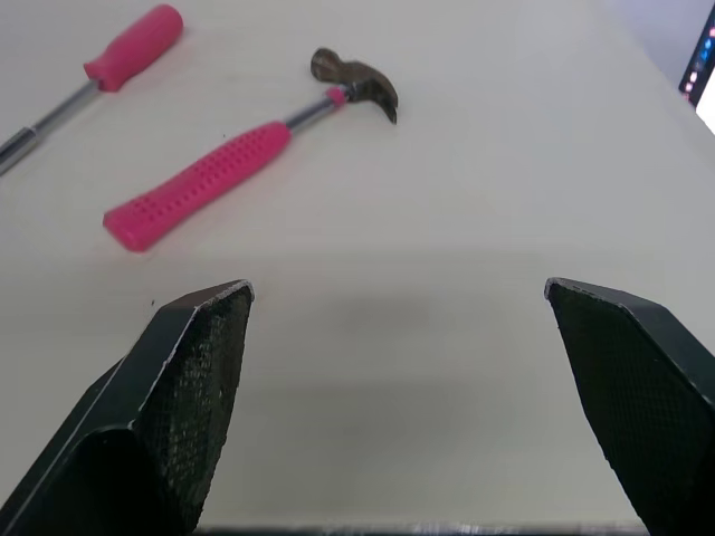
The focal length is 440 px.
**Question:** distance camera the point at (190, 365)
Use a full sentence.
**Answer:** The estimated depth of the point at (190, 365) from the camera is 6.6 cm.

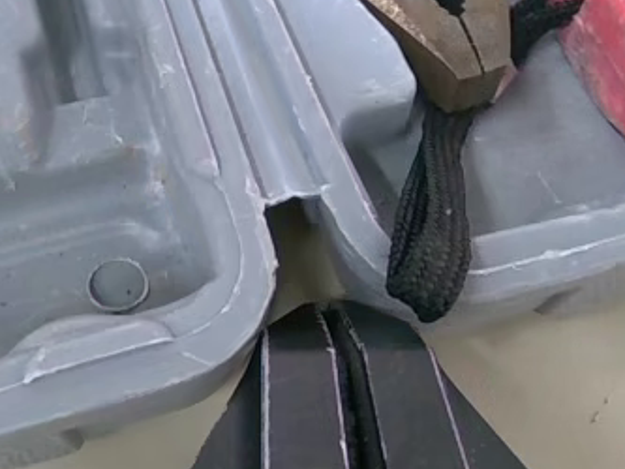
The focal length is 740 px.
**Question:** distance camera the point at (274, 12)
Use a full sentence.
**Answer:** The estimated depth of the point at (274, 12) from the camera is 10.3 cm.

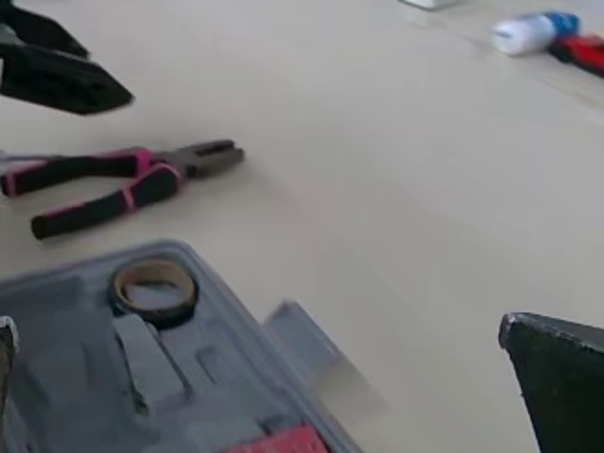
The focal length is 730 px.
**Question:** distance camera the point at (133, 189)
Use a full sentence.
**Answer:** The estimated depth of the point at (133, 189) from the camera is 43.0 cm.

